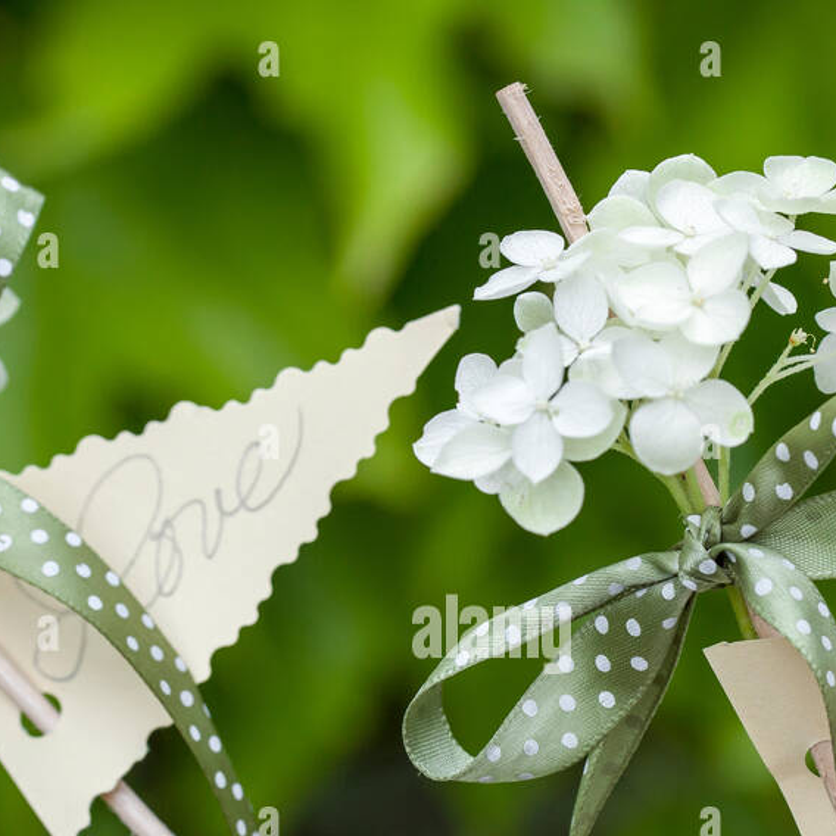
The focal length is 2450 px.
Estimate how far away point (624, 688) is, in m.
0.408
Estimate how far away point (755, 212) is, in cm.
38.7
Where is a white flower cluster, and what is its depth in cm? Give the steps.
Pixel: (630, 328)
Edges: (454, 477), (822, 159)
Size in the image = √((822 - 454)² + (477 - 159)²) = 486 px
Actual size ≈ 7.6 cm
Depth = focal length × actual size / size in the image = 2450 × 7.6 / 486 = 38.3 cm
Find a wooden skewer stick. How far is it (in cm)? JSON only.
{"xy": [823, 763], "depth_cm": 40.6}
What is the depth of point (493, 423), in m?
0.390
